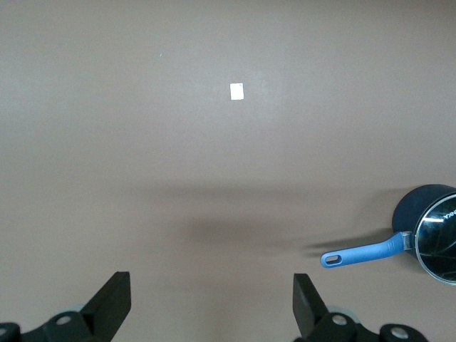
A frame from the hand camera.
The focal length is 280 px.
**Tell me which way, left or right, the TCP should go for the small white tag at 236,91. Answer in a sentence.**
Relative to my fingers, the small white tag at 236,91 is on my right.

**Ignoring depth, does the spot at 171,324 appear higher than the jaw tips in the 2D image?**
No.

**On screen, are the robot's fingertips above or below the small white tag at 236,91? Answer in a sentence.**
The robot's fingertips appear below the small white tag at 236,91 in the shot.

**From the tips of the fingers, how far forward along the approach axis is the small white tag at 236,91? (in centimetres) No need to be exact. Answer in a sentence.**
Along the tool axis, the small white tag at 236,91 sits beyond the tool tip by 39 centimetres.

